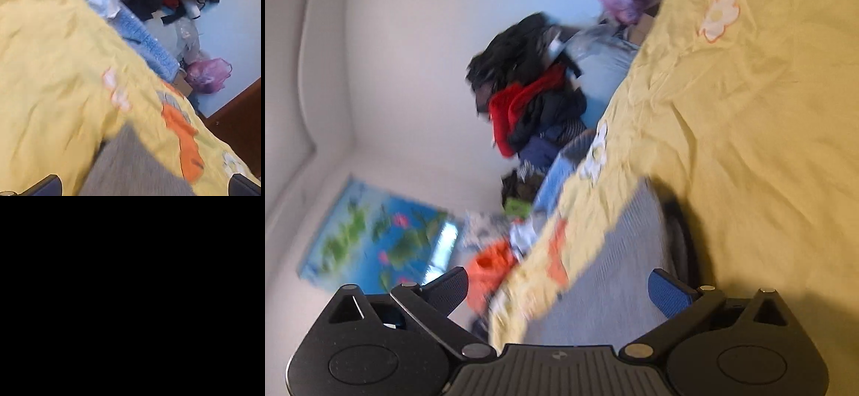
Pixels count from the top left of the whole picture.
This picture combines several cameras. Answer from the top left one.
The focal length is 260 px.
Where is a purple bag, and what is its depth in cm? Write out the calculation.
Position in the image: (208, 75)
Edge pixels: (207, 58), (208, 94)
Span in the image = √((208 − 207)² + (94 − 58)²) = 36 px
True span ≈ 27.4 cm
Distance from the camera = focal length × true span ÷ span in the image = 260 × 27.4 ÷ 36 = 197.9 cm
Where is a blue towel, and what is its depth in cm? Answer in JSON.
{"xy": [146, 40], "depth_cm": 64.8}
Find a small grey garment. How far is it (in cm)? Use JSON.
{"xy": [136, 189], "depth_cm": 25.0}
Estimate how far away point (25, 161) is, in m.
0.184
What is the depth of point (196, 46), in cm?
174.1
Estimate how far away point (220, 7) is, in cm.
190.3
